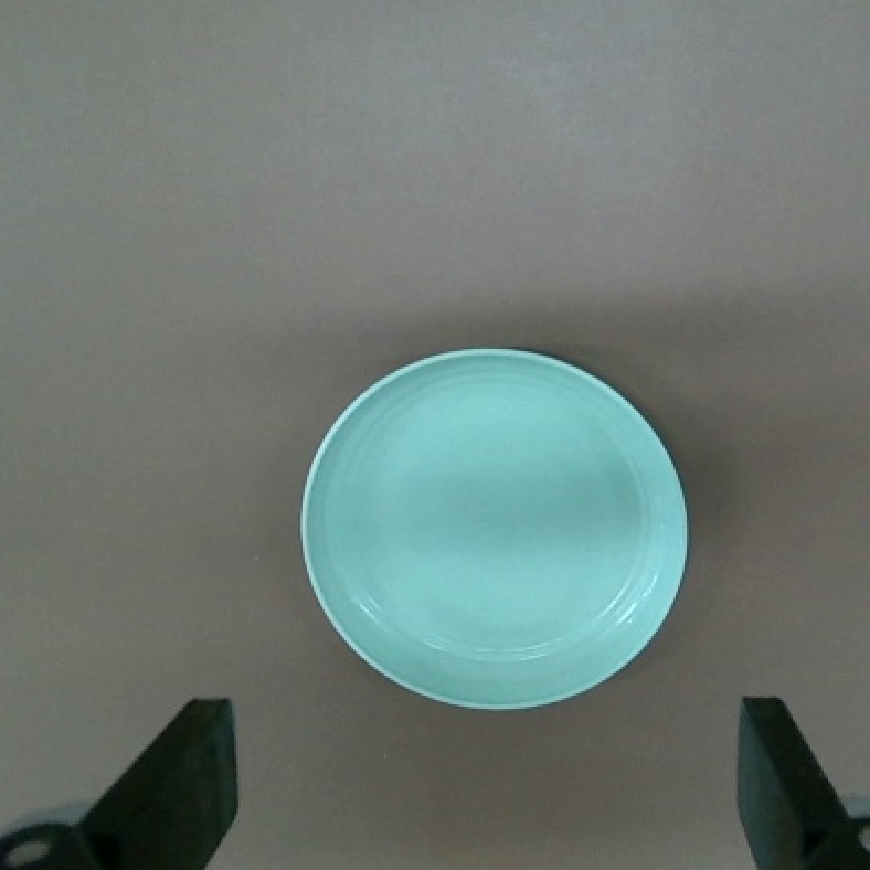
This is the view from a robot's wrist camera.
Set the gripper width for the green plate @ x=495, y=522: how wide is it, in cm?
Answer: 19.6
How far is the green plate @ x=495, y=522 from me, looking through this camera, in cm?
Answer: 45.8
